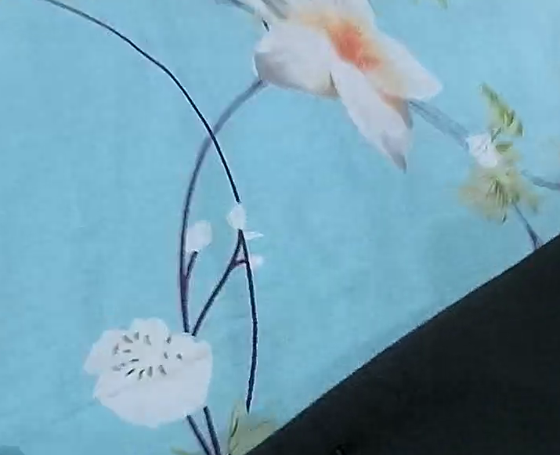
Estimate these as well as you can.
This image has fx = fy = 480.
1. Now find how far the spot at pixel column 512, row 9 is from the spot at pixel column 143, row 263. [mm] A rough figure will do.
367 mm
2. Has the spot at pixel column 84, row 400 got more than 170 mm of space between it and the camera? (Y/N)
N
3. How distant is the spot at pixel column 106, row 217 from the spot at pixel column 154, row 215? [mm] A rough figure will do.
16 mm
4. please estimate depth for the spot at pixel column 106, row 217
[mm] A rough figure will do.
154 mm
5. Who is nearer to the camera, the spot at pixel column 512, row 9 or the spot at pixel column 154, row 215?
the spot at pixel column 154, row 215
